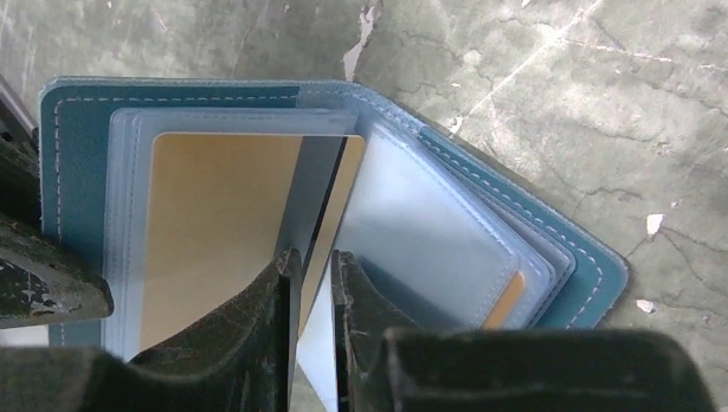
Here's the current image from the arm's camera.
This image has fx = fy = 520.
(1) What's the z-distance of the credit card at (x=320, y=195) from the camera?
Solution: Roughly 13.9cm.
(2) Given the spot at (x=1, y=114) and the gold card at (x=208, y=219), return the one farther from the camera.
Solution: The spot at (x=1, y=114) is the farther one.
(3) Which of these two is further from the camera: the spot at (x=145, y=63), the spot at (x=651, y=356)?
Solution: The farther one is the spot at (x=145, y=63).
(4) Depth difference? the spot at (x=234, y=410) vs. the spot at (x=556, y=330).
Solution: 2.5cm farther.
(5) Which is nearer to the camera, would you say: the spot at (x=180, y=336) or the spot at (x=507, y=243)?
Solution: It's the spot at (x=180, y=336).
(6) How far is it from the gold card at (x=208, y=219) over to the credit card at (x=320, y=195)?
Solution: The distance is about 3.0cm.
